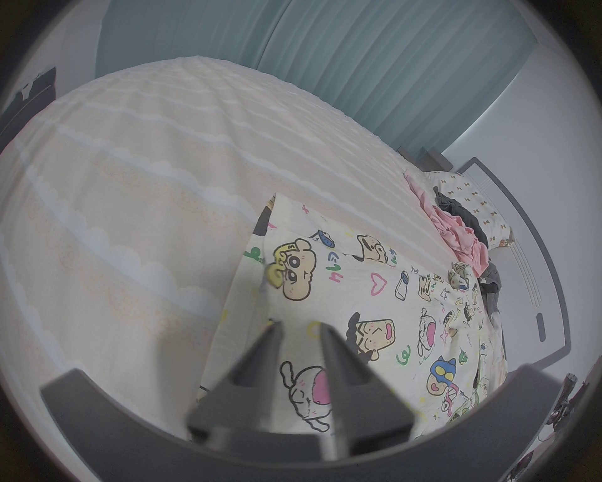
Prompt: Is the spot at pixel (232, 308) nearer to the camera than the spot at pixel (429, 253), or the other way round?
1. the spot at pixel (232, 308) 2. the spot at pixel (429, 253)
Response: 1

Prompt: How much distance separates the camera from the spot at pixel (234, 188)?
1. 13.4cm 2. 8.7cm
Response: 1

Prompt: Does the spot at pixel (349, 205) fall at a range of less than 30cm from the camera?
1. Yes 2. No
Response: 1

Prompt: Estimate the distance from the camera to the spot at pixel (153, 230).
1. 8.5cm 2. 5.5cm
Response: 1

Prompt: Need to know the nearer one: the spot at pixel (247, 254) or the spot at pixel (242, 140).
1. the spot at pixel (247, 254) 2. the spot at pixel (242, 140)
Response: 1

Prompt: If you stretched a string from the spot at pixel (153, 230) straight to the spot at pixel (234, 188), how long would it be?
1. 3.6cm 2. 0.8cm 3. 1.7cm 4. 7.4cm
Response: 4

Prompt: The spot at pixel (242, 140) to the spot at pixel (429, 253), how far?
1. 37.2cm 2. 57.8cm 3. 24.0cm 4. 89.7cm
Response: 1

